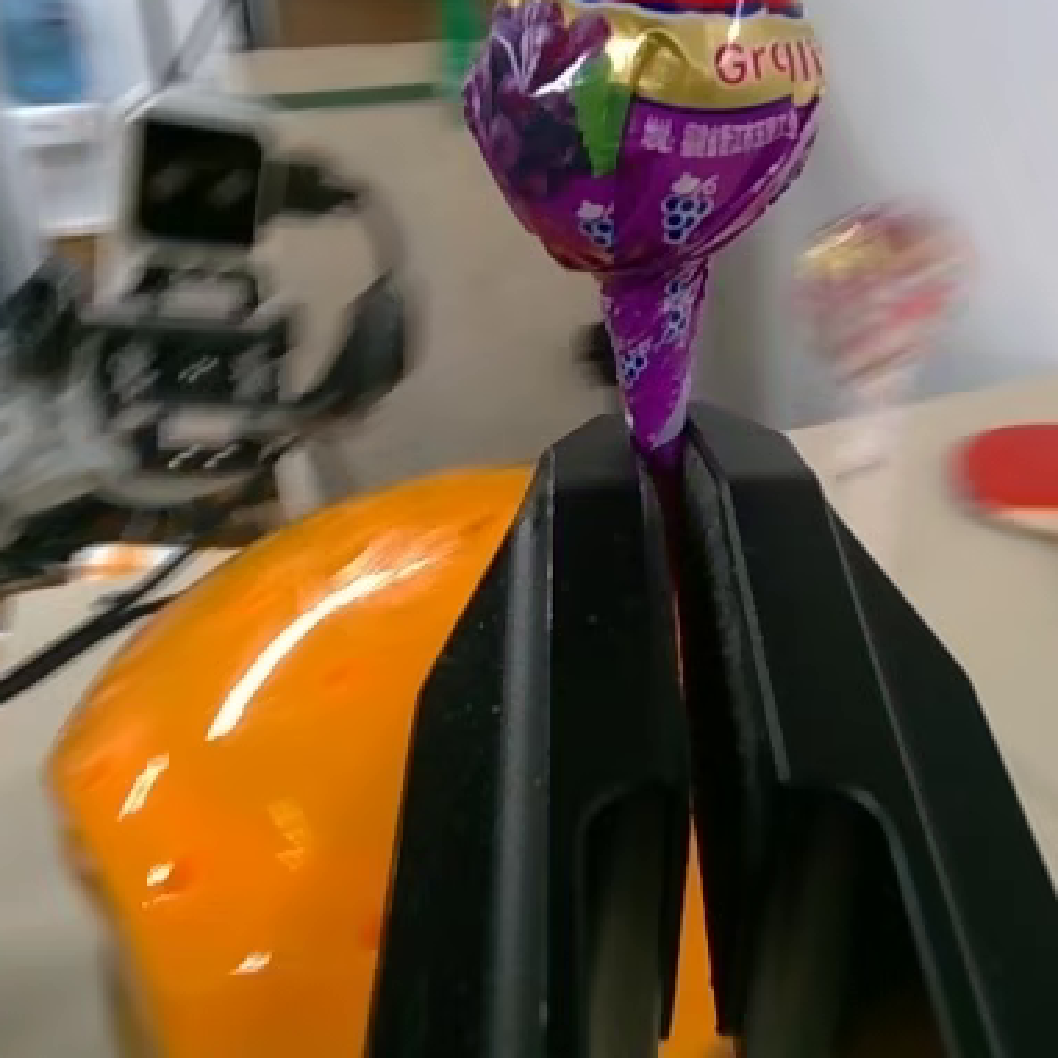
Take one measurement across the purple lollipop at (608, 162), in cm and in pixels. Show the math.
True span: about 2.8 cm
Edges: (461, 100), (753, 223)
Apparent span = sqrt((753 - 461)^2 + (223 - 100)^2) = 317 px
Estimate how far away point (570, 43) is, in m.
0.087
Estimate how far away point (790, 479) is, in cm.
8.0
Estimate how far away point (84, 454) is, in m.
0.317
